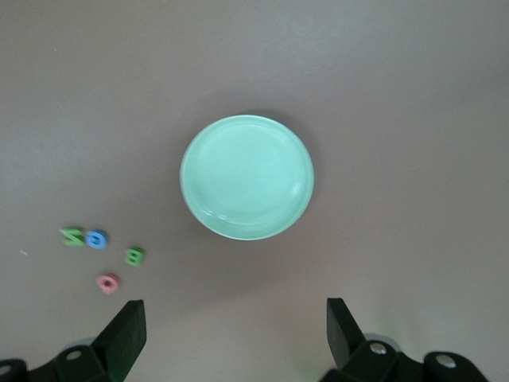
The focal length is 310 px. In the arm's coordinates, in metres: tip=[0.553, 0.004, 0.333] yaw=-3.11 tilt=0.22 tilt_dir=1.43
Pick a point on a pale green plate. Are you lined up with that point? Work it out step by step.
Pale green plate: at (246, 169)
Going straight down, the gripper lands at: (254, 161)
Gap right in the picture ≈ -0.012 m
Gap up in the picture ≈ -0.013 m
Picture right, in the arm's axes = (cos(yaw), sin(yaw)) = (cos(-3.11), sin(-3.11)) = (-1.000, -0.032)
Picture up, in the arm's axes = (-sin(yaw), cos(yaw)) = (0.032, -1.000)
Move = gap right · picture right + gap up · picture up = -0.012 · (-1.000, -0.032) + (-0.013) · (0.032, -1.000) = (0.012, 0.013) m
Target = tip + move = (0.553, 0.004) + (0.012, 0.013) = (0.565, 0.017) m
Length of the move = √(0.012² + 0.013²) = 0.018 m
Lined up (within 0.02 m)? 0.018 < 0.02, so yes
